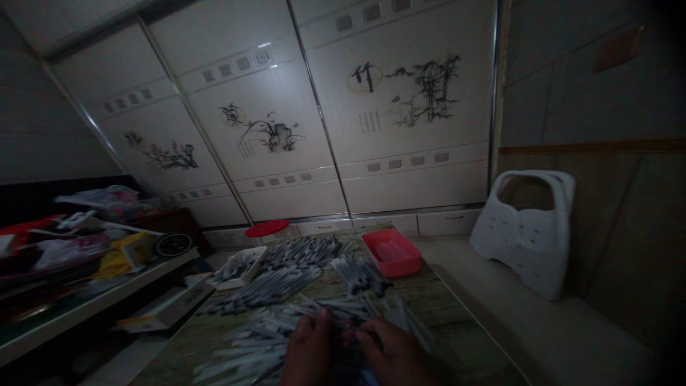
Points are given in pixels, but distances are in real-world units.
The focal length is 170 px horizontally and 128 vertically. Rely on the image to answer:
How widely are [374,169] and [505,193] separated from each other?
797mm

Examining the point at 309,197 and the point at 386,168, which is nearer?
the point at 386,168

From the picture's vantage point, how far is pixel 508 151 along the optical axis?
99.0cm

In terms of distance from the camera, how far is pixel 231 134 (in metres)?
1.378

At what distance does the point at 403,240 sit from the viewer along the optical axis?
23.09 inches

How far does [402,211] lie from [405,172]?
41.3 centimetres

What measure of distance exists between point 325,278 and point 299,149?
3.915ft

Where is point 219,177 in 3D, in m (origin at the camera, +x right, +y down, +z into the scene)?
(-1.191, -0.259, 1.628)

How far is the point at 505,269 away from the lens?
103.5 centimetres

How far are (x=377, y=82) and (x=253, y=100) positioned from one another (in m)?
0.880

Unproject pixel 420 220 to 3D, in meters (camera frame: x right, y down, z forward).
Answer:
(0.613, 0.238, 1.375)

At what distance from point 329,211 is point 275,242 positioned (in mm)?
701

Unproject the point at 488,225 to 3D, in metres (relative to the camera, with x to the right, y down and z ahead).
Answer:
(0.879, 0.220, 1.043)

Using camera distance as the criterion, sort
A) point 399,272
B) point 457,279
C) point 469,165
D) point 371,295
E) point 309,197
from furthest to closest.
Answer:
point 309,197 → point 469,165 → point 457,279 → point 399,272 → point 371,295

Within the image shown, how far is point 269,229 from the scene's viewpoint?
1.280 metres

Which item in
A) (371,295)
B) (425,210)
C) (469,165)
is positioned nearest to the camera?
(371,295)

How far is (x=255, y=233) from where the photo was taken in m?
1.244

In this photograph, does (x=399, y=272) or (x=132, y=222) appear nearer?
(x=399, y=272)

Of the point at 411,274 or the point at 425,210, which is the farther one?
the point at 425,210

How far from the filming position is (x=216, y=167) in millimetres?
1578

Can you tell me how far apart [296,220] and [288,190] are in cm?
41.3

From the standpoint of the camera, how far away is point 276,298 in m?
0.472

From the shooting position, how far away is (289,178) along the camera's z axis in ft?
4.852
